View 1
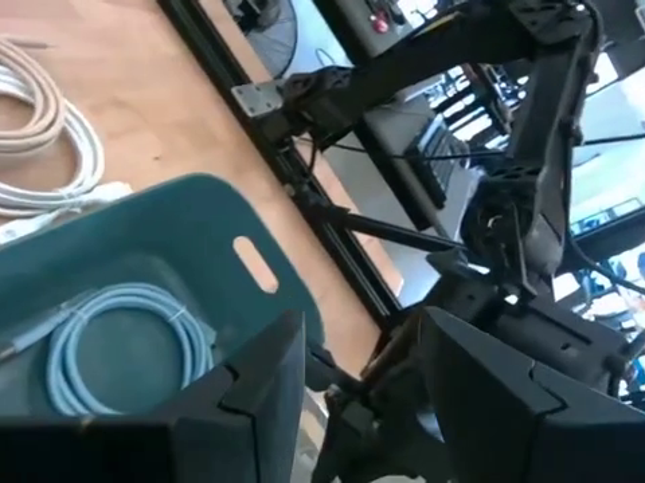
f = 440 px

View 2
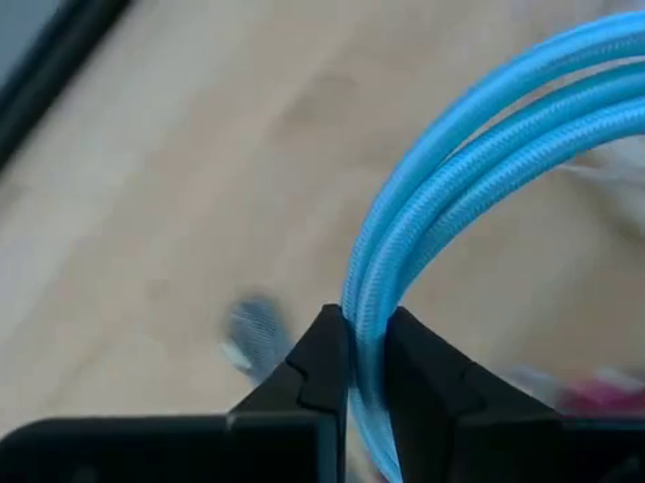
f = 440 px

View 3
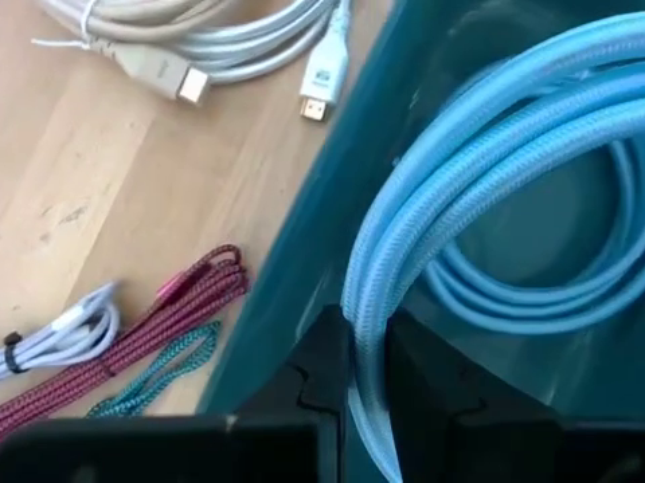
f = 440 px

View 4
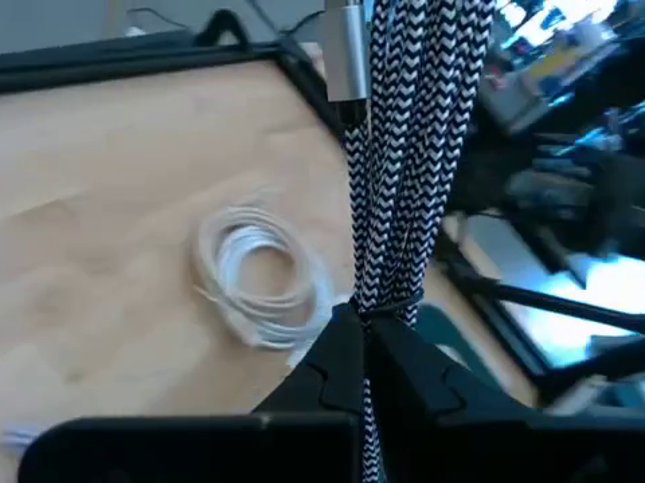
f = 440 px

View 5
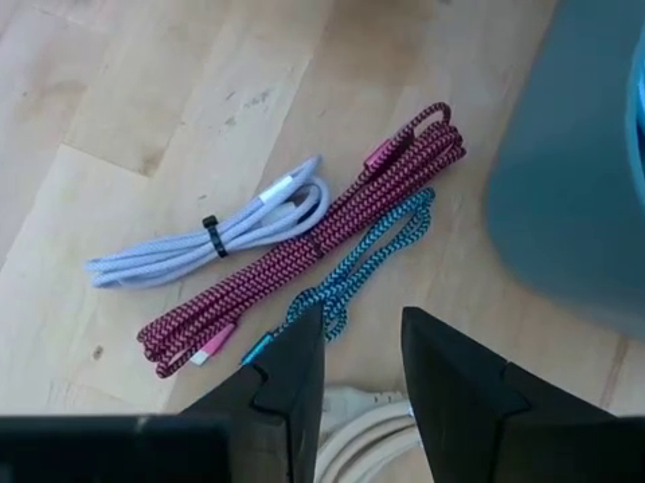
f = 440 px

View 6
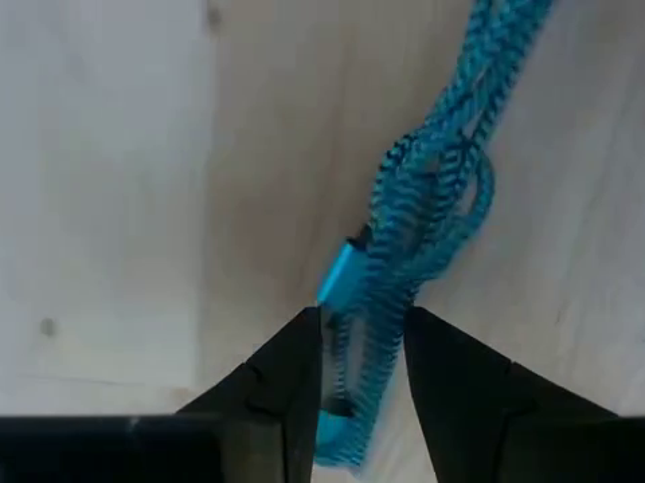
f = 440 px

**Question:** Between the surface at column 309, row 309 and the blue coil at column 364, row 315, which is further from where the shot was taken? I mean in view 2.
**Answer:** surface at column 309, row 309

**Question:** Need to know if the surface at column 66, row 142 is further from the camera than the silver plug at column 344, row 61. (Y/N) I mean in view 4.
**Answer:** Y

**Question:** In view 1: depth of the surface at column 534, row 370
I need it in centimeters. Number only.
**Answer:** 7.1

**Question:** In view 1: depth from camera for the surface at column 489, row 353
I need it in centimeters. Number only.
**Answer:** 7.8

